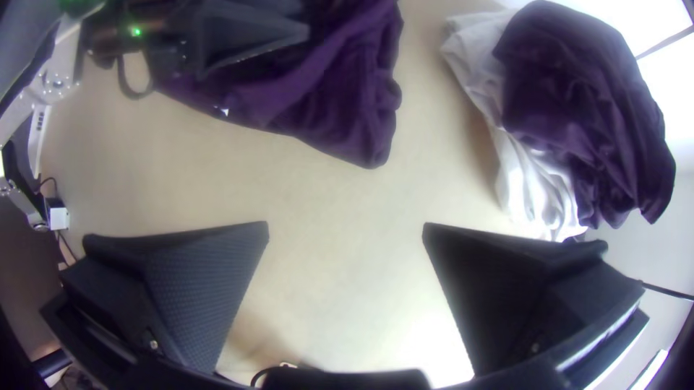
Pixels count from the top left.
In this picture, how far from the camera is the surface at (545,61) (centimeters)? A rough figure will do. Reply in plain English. The surface at (545,61) lies at roughly 16 cm from the camera.
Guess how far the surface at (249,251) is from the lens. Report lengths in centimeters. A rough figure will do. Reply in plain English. The surface at (249,251) has a depth from the camera of 9 cm.
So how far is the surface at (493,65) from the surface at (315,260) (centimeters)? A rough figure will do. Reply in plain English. Taking depth into account, the surface at (493,65) and the surface at (315,260) are 30 cm apart.
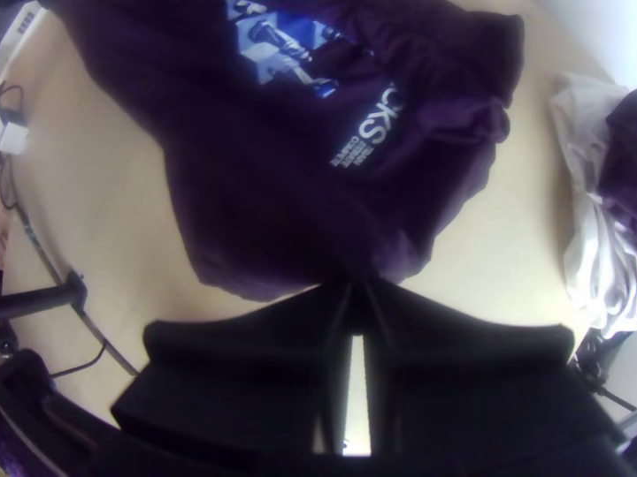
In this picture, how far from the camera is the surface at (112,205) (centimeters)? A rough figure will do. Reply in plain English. The surface at (112,205) lies at roughly 32 cm from the camera.
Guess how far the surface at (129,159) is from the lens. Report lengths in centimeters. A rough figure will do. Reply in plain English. The surface at (129,159) has a depth from the camera of 31 cm.
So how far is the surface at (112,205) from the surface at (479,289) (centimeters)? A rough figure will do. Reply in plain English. Taking depth into account, the surface at (112,205) and the surface at (479,289) are 44 cm apart.
